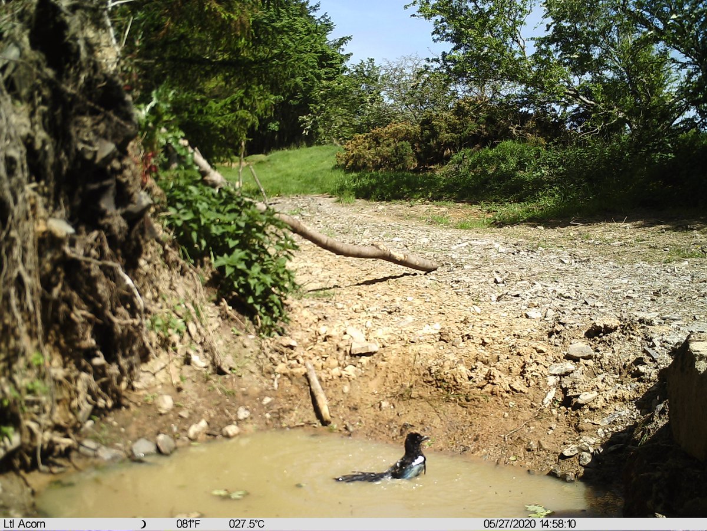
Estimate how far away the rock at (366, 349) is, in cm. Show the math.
Opposite edges: (349, 349), (379, 348)
Actual size ≈ 27.7 cm
Size in pixels = √((379 - 349)² + (349 - 348)²) = 30 px
Focal length ≈ 680 px
Distance from the camera = focal length × actual size / size in pixels = 680 × 27.7 / 30 = 627.9 cm
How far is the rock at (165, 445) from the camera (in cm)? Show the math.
Opposite edges: (166, 434), (166, 455)
Actual size ≈ 15.1 cm
Size in pixels = 455 - 434 = 21 px
Distance from the camera = focal length × actual size / size in pixels = 680 × 15.1 / 21 = 489.0 cm
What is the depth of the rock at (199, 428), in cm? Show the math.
Opposite edges: (188, 437), (206, 421)
Actual size ≈ 18.7 cm
Size in pixels = √((206 - 188)² + (437 - 421)²) = 24 px
Distance from the camera = focal length × actual size / size in pixels = 680 × 18.7 / 24 = 529.8 cm
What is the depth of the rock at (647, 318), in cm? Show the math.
Opposite edges: (635, 319), (661, 320)
Actual size ≈ 25.1 cm
Size in pixels = √((661 - 635)² + (320 - 319)²) = 26 px
Distance from the camera = focal length × actual size / size in pixels = 680 × 25.1 / 26 = 656.5 cm
